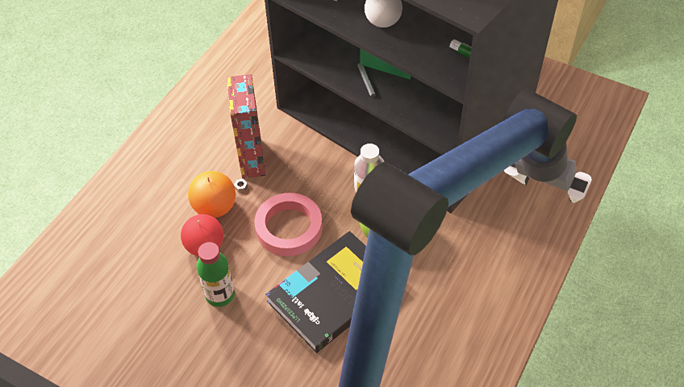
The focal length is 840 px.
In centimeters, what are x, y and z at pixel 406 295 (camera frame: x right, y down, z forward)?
(10.0, 15.9, 131.8)

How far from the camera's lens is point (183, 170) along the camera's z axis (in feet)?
4.834

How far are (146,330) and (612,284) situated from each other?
1493 millimetres

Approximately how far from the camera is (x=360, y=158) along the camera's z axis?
1355 millimetres

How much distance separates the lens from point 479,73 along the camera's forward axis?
116.8cm

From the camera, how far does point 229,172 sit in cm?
147.0

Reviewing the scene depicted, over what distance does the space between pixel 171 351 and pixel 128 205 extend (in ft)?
0.955

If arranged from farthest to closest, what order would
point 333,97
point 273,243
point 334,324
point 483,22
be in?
point 333,97
point 273,243
point 334,324
point 483,22

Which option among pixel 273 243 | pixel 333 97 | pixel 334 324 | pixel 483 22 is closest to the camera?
pixel 483 22

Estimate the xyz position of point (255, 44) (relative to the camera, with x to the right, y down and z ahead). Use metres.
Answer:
(-0.170, -0.292, 1.657)

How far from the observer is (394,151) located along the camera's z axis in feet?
4.863

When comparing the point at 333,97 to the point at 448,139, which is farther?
the point at 333,97

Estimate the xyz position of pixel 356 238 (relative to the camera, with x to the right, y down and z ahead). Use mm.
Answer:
(24, 72, 1356)

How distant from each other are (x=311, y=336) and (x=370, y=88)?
16.37 inches

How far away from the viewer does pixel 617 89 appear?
5.151 ft

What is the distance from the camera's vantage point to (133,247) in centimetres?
137.9

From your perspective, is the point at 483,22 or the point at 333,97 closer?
the point at 483,22

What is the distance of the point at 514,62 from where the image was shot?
126.7 cm

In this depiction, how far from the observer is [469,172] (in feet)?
2.450

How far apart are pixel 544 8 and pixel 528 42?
0.179 ft

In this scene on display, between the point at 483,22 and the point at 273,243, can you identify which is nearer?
the point at 483,22

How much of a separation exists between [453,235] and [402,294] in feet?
2.102

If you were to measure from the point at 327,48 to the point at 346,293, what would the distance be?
0.432 meters
